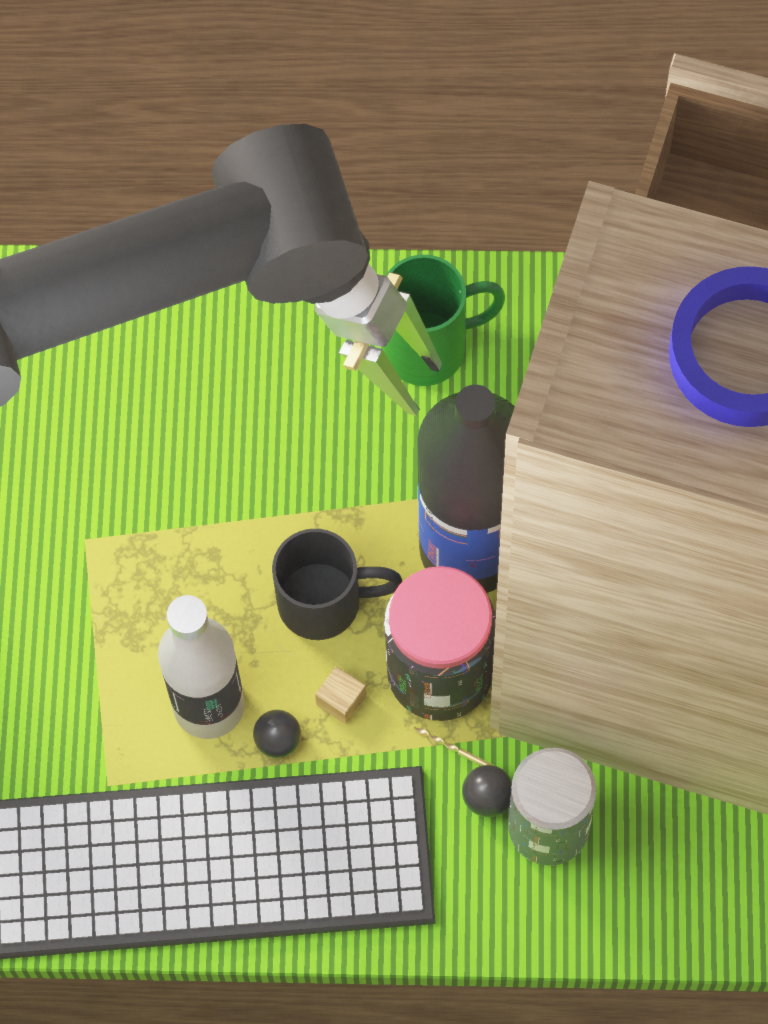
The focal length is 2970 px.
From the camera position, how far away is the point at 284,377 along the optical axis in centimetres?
257.6

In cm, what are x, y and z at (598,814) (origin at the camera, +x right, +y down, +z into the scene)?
(17.5, 24.7, 243.3)

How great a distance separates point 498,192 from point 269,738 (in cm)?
133.0

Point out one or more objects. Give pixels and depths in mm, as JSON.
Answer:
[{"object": "can", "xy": [551, 806], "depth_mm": 2310}, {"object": "bottle", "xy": [200, 671], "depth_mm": 2316}]

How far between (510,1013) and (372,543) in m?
0.903

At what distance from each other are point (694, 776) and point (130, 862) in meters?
0.461

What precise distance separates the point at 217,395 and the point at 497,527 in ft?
1.094

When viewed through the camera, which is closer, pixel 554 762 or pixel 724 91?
pixel 724 91

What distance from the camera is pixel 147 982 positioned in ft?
10.704

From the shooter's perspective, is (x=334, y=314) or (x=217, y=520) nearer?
(x=334, y=314)

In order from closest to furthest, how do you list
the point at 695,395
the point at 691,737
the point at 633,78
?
the point at 695,395, the point at 691,737, the point at 633,78

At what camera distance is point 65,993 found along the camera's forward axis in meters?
3.260

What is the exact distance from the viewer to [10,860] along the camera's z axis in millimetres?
2410

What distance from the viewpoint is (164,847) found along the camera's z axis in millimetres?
2412

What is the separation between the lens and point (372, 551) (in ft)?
8.259

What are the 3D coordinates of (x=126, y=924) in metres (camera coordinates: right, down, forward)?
(-0.207, 0.331, 2.389)

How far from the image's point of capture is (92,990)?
3.261 m

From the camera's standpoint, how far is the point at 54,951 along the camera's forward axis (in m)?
2.387
